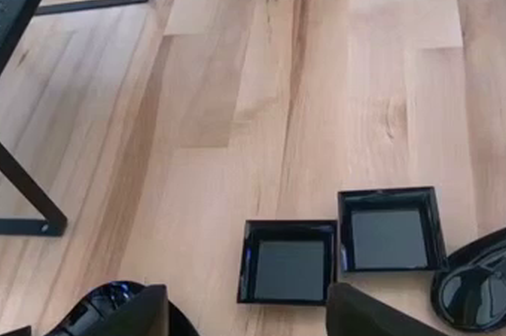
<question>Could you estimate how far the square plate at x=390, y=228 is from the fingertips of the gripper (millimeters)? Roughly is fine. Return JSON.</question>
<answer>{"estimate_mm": 238}</answer>
